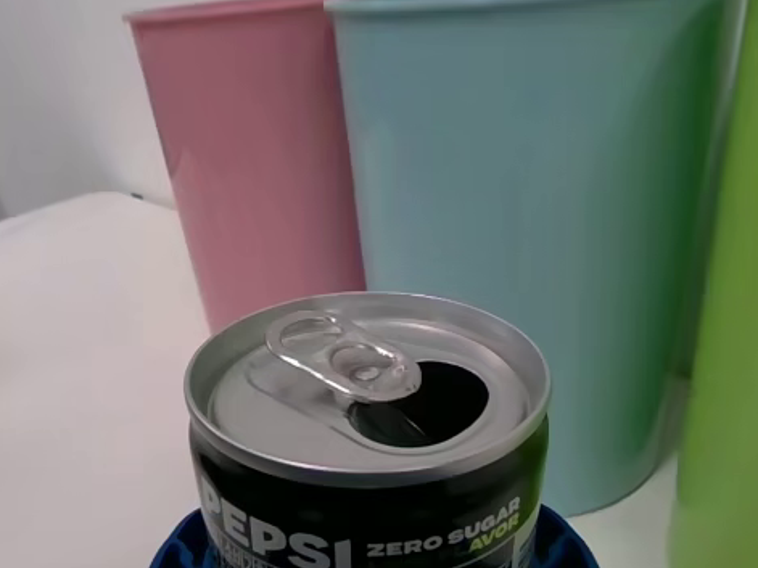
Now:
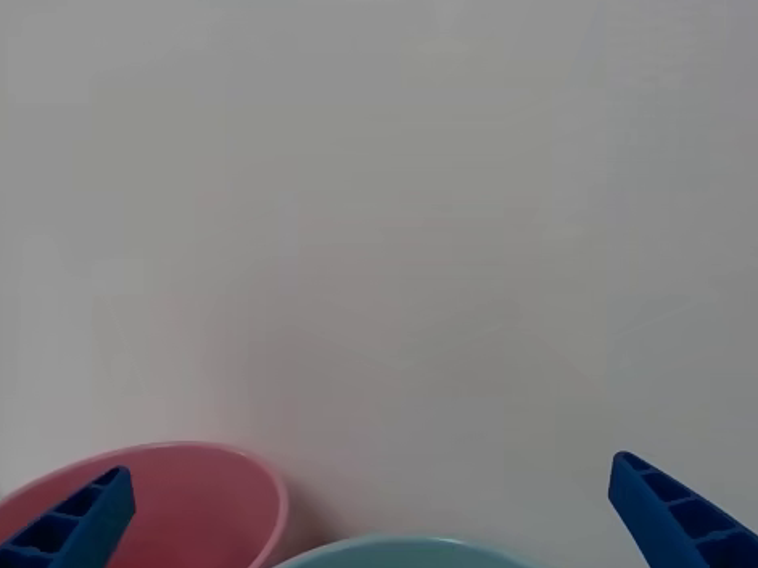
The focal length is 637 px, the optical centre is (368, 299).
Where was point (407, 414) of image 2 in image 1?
out of view
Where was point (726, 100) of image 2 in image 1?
out of view
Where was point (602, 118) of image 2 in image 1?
out of view
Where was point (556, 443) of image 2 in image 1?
out of view
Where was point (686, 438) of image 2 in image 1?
out of view
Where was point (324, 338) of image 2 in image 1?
out of view
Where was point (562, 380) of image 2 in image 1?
out of view
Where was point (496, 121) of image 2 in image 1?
out of view
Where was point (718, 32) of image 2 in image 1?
out of view
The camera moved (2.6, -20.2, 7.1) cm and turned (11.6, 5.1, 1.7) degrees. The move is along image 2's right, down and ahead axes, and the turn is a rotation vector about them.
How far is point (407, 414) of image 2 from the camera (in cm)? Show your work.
In image 1: out of view, so can't triangulate
Estimated depth ~ 29.6 cm
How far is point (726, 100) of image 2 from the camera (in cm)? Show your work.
In image 1: out of view, so can't triangulate
Estimated depth ~ 18.4 cm
